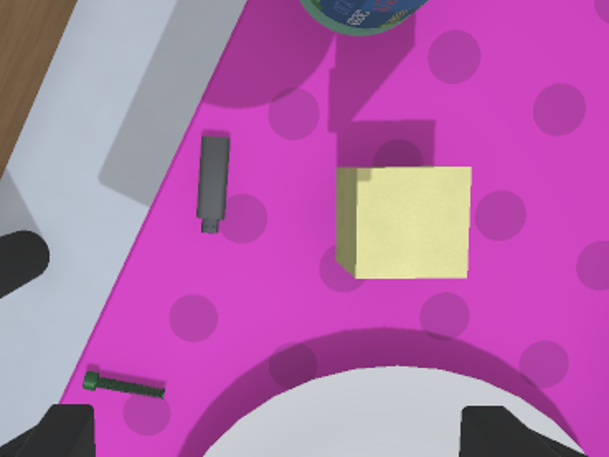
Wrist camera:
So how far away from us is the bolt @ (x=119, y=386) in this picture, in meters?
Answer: Looks like 0.267 m.
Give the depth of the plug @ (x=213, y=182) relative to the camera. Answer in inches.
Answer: It's 10.3 in away.
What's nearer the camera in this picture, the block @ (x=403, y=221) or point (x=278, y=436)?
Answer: Pretty sure it's the block @ (x=403, y=221).
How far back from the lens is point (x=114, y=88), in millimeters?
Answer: 927 mm from the camera.
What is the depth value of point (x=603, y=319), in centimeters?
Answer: Roughly 30.2 cm.
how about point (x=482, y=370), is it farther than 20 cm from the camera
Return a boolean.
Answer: True
